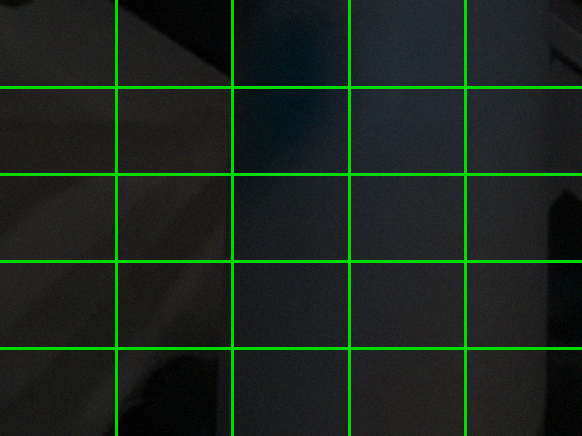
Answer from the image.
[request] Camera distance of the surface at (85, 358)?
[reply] About 27.9 cm.
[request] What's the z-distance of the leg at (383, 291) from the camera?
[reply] It's 7.8 cm away.
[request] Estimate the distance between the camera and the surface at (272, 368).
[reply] Its depth is about 8.0 cm.
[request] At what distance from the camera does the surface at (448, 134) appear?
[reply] About 8.2 cm from the camera.
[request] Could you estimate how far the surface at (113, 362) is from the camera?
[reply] Approximately 28.6 cm.
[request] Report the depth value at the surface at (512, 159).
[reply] Around 8.5 cm.
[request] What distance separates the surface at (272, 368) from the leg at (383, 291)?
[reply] Around 1.5 cm, point to point.
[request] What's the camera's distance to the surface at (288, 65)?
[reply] About 8.7 cm from the camera.
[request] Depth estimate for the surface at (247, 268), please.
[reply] It's 8.6 cm away.
